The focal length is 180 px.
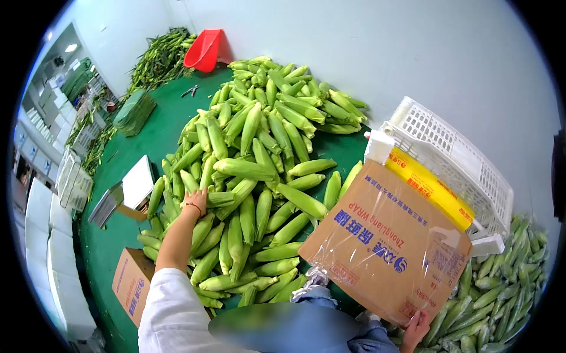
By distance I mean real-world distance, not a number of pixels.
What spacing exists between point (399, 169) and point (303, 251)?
1.268ft

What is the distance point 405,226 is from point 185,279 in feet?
1.718

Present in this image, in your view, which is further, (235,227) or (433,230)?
(235,227)

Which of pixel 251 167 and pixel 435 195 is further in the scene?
pixel 251 167

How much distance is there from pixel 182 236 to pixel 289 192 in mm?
418

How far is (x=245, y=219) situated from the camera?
25.55 inches

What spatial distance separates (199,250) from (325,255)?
0.496 metres

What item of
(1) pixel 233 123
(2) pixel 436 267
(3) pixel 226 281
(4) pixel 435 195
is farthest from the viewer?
(1) pixel 233 123

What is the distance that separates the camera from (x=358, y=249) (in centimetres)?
40.1

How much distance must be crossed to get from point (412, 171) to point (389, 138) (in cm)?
16.9

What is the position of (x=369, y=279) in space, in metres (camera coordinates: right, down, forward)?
(0.199, 0.253, 0.364)

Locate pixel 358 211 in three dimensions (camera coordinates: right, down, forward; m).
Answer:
(0.179, 0.091, 0.443)

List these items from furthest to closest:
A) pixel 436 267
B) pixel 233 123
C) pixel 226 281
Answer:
pixel 233 123
pixel 226 281
pixel 436 267

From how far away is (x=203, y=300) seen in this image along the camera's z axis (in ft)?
1.799

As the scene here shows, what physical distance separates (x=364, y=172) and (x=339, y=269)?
278 mm

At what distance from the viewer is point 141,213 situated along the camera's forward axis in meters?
0.735

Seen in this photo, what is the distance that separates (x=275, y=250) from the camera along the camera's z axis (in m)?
0.639

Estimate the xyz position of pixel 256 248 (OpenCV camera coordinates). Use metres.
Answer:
(-0.123, 0.273, 0.639)

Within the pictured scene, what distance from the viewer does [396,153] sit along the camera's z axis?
51.5 cm

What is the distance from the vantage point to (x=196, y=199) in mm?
540

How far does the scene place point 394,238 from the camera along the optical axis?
399mm

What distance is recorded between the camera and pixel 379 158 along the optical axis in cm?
48.9
